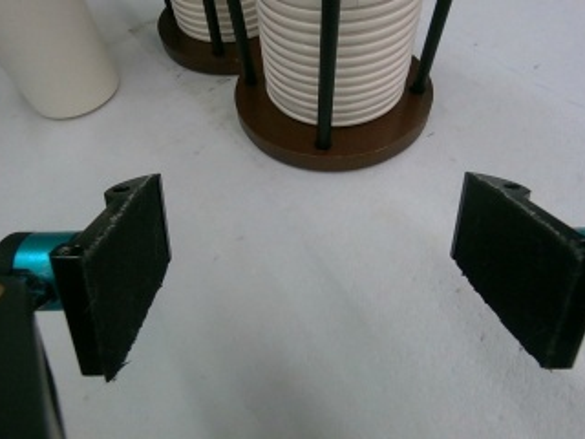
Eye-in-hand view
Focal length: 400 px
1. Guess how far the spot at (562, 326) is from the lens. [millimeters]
Roughly 78 millimeters from the viewpoint.
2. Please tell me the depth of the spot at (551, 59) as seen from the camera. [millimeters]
It's 240 millimeters away.
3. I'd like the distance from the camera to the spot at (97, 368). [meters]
0.075 meters or so.
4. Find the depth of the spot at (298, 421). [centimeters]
13.7 centimeters, roughly.
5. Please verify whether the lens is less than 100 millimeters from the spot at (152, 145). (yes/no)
no
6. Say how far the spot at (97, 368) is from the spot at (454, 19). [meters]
About 0.293 meters.
